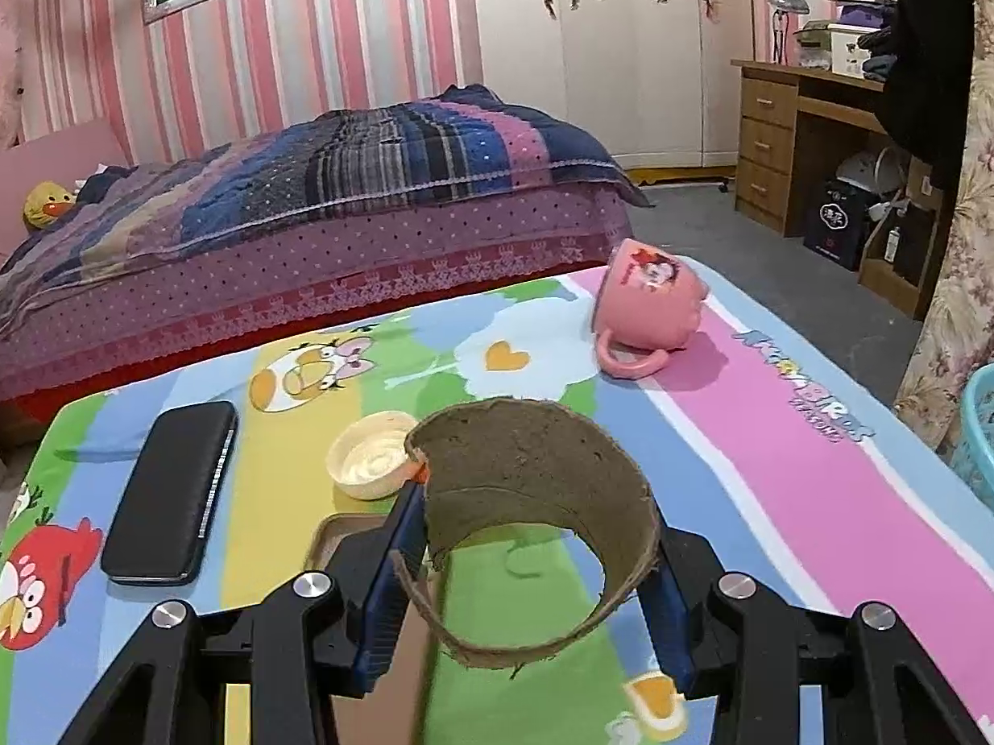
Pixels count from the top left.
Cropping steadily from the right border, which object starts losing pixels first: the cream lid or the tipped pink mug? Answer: The tipped pink mug.
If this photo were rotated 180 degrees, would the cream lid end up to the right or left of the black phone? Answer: Left.
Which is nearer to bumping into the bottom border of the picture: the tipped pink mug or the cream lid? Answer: The cream lid.
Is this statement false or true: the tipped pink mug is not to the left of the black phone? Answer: True.
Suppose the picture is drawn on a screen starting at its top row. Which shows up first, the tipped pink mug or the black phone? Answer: The tipped pink mug.
